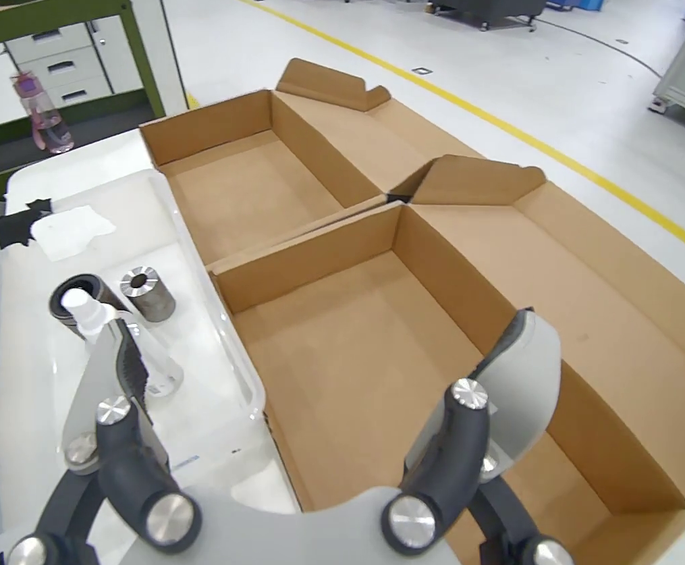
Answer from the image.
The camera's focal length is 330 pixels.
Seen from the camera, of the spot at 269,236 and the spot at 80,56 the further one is the spot at 80,56.
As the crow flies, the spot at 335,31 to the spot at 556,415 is 138.6 inches.
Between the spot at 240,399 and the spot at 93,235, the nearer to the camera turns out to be the spot at 240,399.
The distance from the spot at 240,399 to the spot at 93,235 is 10.0 inches.
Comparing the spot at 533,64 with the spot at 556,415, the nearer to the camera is the spot at 556,415.
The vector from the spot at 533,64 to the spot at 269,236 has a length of 124.5 inches.
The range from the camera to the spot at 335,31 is 113.6 inches.
